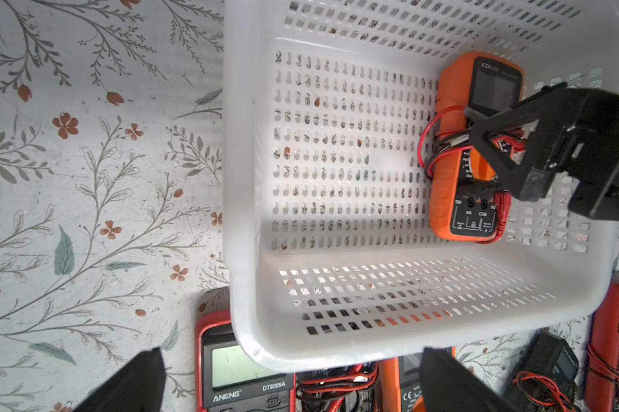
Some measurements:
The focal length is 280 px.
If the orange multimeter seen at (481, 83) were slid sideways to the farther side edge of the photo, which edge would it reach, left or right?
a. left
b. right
a
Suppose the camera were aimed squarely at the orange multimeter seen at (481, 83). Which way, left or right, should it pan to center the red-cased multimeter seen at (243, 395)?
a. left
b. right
a
